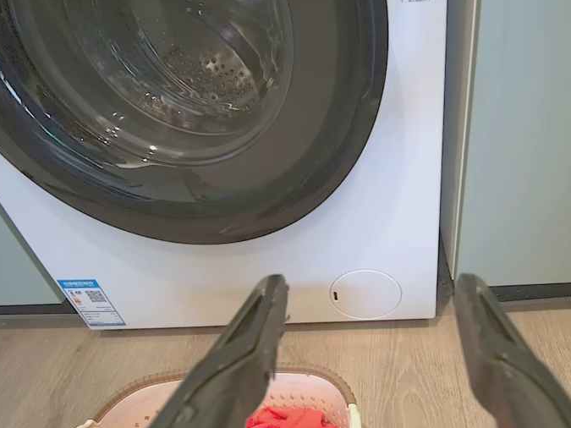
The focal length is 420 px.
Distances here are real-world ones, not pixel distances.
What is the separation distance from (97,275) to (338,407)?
1.453ft

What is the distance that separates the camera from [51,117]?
555 mm

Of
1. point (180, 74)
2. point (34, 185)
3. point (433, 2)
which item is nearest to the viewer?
point (433, 2)

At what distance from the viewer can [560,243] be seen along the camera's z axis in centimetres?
54.9

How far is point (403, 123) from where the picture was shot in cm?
47.3

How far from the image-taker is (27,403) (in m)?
0.734

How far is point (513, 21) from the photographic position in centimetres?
40.5

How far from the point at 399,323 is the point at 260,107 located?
1.404ft

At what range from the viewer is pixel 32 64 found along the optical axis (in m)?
0.530

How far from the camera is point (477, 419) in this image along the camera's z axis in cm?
53.5

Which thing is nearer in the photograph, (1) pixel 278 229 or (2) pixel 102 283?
(1) pixel 278 229

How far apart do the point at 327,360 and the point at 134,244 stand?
34.0 centimetres

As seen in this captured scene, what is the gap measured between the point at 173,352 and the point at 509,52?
0.681m

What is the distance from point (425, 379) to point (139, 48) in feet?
1.898

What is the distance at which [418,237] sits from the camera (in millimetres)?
565

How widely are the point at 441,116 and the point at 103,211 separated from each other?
1.448 feet

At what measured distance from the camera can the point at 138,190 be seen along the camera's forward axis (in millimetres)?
573

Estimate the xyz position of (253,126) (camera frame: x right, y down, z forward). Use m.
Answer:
(-0.037, -0.104, 0.513)

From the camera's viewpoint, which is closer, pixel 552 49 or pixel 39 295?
pixel 552 49

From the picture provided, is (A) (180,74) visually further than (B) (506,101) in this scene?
Yes

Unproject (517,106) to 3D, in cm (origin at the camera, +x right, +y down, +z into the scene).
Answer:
(26.9, -12.8, 45.1)

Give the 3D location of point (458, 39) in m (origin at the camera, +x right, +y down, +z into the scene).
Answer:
(0.188, -0.193, 0.435)

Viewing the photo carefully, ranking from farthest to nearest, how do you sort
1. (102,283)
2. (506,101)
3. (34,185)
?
1. (102,283)
2. (34,185)
3. (506,101)
